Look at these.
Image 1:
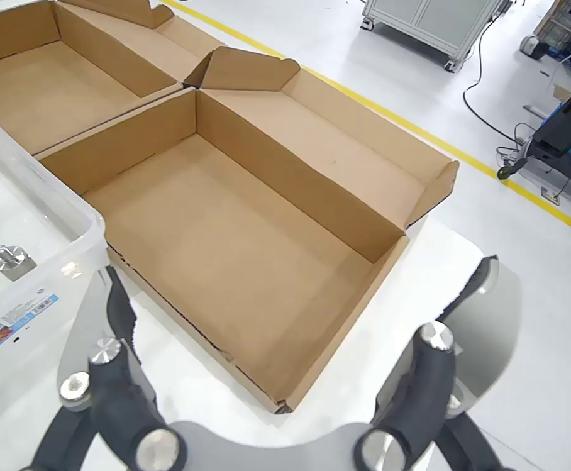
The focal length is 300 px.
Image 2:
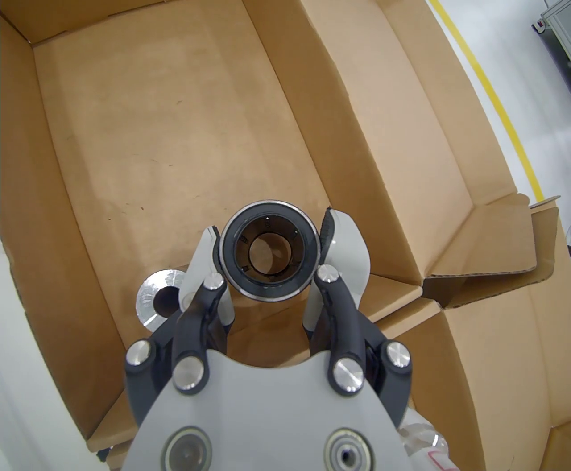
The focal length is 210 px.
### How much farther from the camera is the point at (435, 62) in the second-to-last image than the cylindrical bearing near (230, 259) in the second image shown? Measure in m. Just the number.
2.30

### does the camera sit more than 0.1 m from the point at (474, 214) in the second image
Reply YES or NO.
YES

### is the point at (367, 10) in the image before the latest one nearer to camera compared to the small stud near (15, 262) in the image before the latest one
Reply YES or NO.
NO

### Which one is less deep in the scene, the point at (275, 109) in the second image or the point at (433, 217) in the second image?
point at (433, 217) in the second image

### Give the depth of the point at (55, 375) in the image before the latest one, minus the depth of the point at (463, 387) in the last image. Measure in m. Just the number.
0.11

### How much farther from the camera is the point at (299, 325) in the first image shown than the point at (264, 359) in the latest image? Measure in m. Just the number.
0.19

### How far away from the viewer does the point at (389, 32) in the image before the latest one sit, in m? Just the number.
2.56

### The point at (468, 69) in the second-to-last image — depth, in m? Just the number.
2.47

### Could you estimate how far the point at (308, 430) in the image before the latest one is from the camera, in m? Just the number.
0.25

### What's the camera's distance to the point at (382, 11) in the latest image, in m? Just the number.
0.25

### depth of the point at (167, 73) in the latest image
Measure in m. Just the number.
0.18

